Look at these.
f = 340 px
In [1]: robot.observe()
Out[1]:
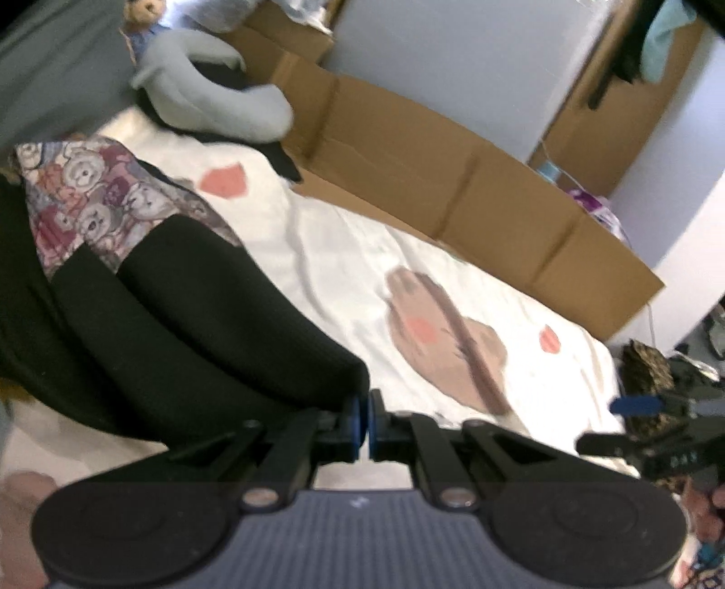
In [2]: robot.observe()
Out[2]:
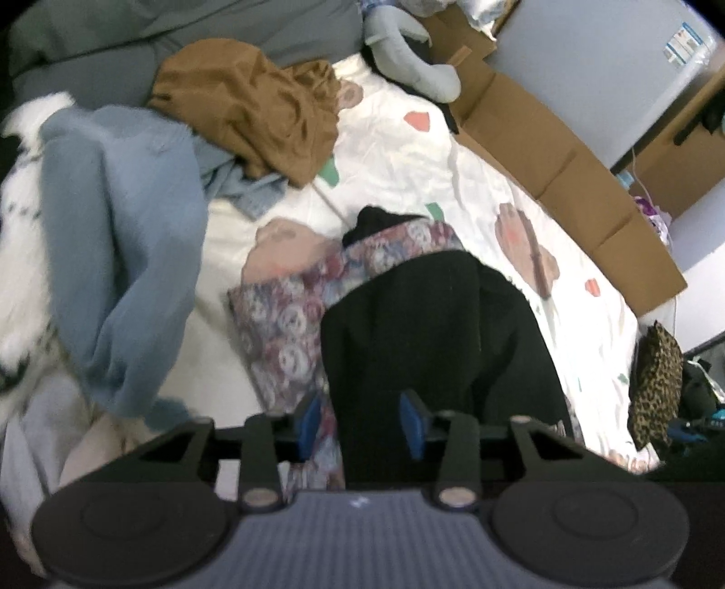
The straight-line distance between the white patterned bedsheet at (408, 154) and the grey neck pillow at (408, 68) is 24.6 centimeters.
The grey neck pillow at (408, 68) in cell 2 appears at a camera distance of 61.6 centimeters.
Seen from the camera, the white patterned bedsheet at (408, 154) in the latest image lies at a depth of 63.5 centimeters.
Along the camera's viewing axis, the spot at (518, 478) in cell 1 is 6.5 centimeters out.
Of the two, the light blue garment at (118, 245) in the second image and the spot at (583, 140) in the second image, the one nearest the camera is the light blue garment at (118, 245) in the second image.
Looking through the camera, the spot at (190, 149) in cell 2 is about 30.1 centimeters away.
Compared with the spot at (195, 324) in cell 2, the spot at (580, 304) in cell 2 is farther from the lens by 28.0 centimeters.
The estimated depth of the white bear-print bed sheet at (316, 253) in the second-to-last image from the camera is 43.0 centimeters.
